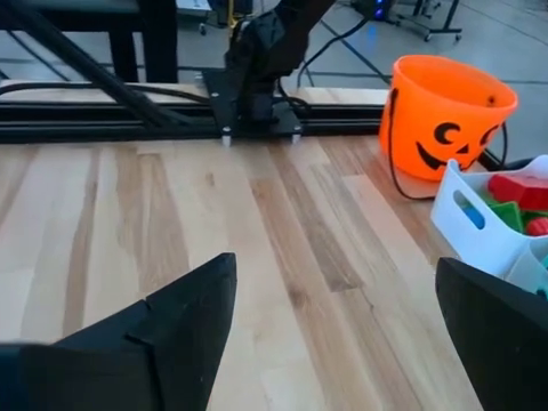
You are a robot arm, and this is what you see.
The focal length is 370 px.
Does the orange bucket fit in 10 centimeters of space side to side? No
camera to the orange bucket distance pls It's about 46 centimeters away.
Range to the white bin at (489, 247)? I'd say 40 centimeters.
